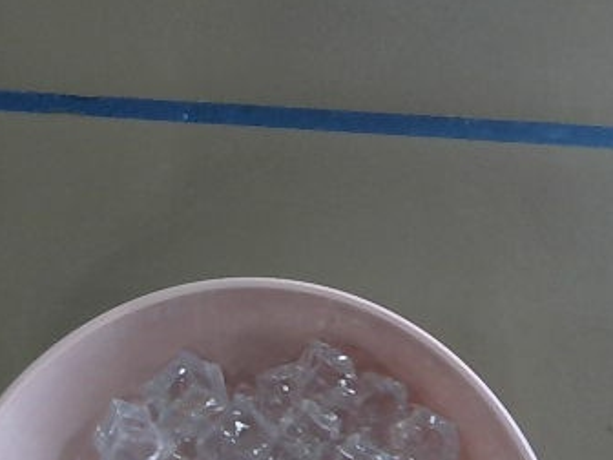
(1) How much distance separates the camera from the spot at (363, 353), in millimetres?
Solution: 320 millimetres
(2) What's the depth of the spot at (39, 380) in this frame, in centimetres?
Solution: 28.6 centimetres
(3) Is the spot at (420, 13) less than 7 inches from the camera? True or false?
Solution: False
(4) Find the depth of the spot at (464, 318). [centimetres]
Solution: 36.4 centimetres
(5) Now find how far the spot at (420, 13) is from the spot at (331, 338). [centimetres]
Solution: 16.1 centimetres
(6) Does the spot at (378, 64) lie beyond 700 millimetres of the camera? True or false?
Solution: False
